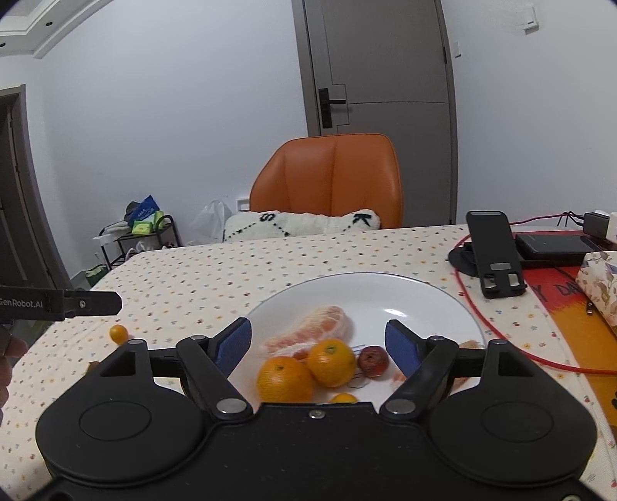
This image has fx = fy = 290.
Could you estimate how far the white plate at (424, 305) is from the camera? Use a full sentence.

In camera coordinates, the white plate at (424, 305) has a depth of 0.26 meters.

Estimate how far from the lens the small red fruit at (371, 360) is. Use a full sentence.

The small red fruit at (371, 360) sits 0.21 meters from the camera.

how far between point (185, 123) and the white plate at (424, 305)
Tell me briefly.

Straight-line distance, point (185, 123) to the white plate at (424, 305): 1.82 meters.

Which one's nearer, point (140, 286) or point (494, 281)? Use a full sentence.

Weighing point (140, 286) against point (494, 281) for camera distance, the nearer is point (494, 281).

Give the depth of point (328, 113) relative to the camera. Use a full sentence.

In this image, the depth of point (328, 113) is roughly 1.49 meters.

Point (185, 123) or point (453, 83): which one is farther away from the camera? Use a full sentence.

Comparing point (453, 83) and point (185, 123), the more distant object is point (185, 123).

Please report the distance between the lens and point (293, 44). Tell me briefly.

Looking through the camera, point (293, 44) is about 1.32 meters away.

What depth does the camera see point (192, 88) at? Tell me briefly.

The picture puts point (192, 88) at a depth of 1.45 meters.

